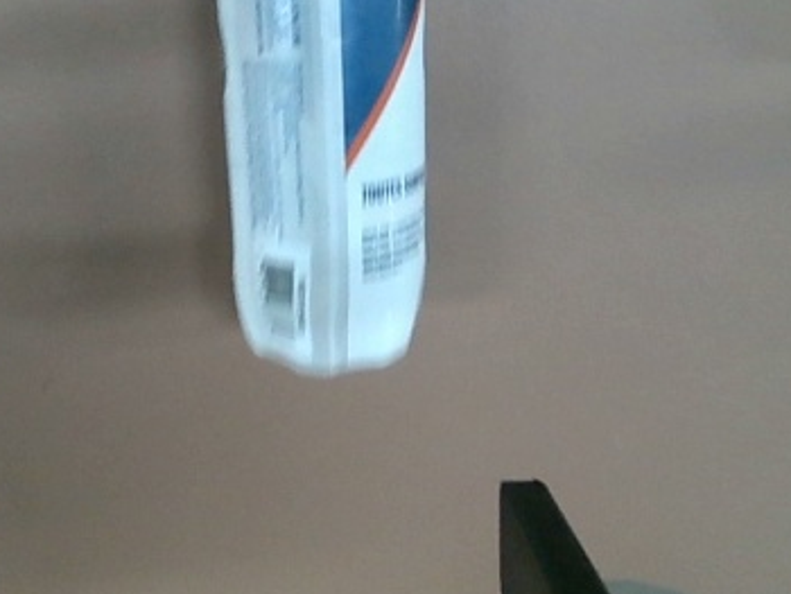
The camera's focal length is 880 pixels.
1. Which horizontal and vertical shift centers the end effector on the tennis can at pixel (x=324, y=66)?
right by 2.0 centimetres; up by 8.2 centimetres
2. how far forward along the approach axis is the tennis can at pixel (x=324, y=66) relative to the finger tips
about 13.3 centimetres
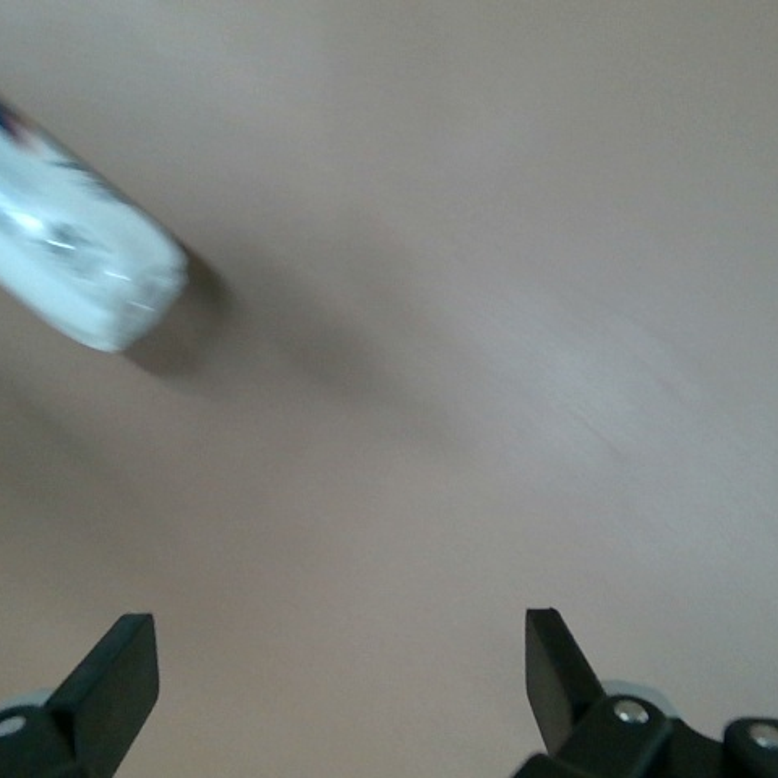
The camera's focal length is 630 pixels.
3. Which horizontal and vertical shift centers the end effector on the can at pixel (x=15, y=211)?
left by 17.0 centimetres; up by 13.1 centimetres
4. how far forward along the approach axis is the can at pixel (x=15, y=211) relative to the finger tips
about 16.2 centimetres
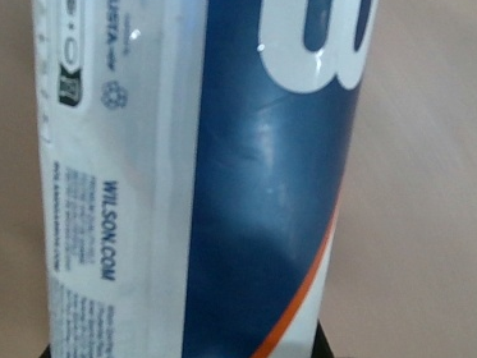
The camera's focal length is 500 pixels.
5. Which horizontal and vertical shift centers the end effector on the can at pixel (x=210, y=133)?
right by 0.8 centimetres; up by 7.1 centimetres
